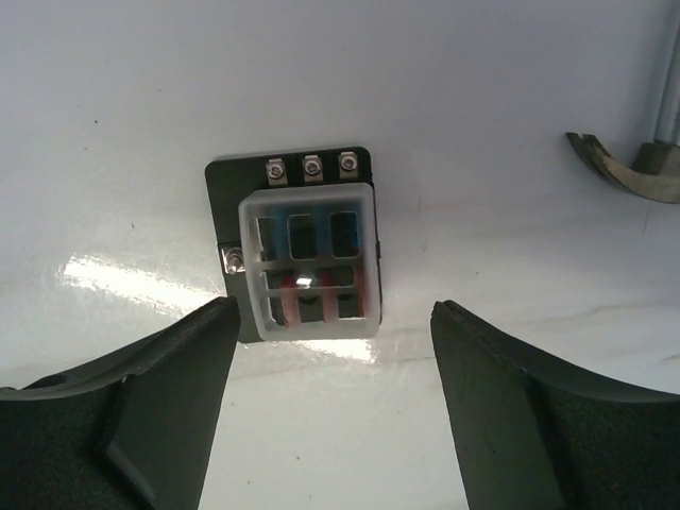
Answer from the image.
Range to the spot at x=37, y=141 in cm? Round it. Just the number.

17

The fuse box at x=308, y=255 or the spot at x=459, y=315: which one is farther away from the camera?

fuse box at x=308, y=255

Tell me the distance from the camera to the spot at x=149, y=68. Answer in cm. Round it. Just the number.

16

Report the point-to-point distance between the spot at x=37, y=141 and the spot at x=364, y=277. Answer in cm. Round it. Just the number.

15

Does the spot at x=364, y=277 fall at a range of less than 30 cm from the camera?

Yes.

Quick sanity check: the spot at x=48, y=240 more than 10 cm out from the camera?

Yes.

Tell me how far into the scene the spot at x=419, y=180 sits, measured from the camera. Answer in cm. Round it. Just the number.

19

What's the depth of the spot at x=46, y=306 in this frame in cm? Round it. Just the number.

19

